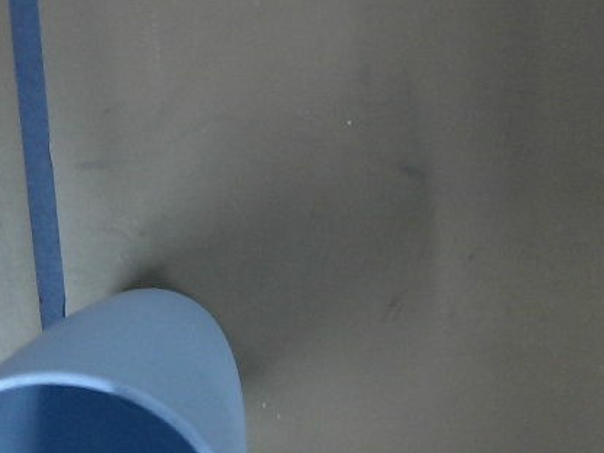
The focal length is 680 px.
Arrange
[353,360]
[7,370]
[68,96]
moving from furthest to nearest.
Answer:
1. [353,360]
2. [68,96]
3. [7,370]

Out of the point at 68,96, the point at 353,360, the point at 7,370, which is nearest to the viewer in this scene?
the point at 7,370

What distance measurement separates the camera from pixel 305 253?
239 mm

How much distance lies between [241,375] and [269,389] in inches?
0.46

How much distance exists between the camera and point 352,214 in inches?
9.31

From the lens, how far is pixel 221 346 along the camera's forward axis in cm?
21.5

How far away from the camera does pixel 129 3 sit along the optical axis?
0.22m

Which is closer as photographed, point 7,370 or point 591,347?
point 7,370

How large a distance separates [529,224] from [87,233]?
0.505 feet

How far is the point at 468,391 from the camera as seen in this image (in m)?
0.25

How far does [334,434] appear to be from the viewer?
9.96 inches

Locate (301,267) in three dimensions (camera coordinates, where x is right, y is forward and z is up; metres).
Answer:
(0.000, 0.240, -0.015)

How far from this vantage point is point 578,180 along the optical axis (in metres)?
0.23

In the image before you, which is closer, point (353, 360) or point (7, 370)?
point (7, 370)

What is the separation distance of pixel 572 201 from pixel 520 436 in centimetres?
8.8

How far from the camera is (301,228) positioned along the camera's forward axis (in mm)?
237

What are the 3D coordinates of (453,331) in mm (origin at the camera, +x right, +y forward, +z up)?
(54, 246, -38)

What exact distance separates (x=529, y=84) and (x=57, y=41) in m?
0.16

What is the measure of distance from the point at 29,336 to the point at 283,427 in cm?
10.1

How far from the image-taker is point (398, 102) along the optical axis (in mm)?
229

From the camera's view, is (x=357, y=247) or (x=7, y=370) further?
(x=357, y=247)

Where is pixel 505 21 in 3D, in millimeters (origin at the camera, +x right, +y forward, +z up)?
(66, 225, 66)

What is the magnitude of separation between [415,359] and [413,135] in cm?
8.0
